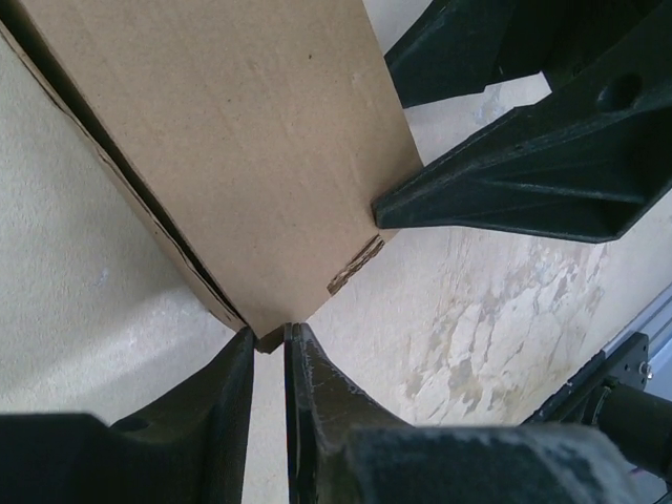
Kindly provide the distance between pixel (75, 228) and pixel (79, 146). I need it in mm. 28 mm.
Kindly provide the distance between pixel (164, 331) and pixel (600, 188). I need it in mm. 159 mm.
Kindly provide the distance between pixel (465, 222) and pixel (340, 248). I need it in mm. 45 mm.
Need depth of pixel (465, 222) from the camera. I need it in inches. 6 in.
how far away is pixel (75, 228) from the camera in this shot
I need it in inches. 6 in.
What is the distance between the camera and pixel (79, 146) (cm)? 14 cm.
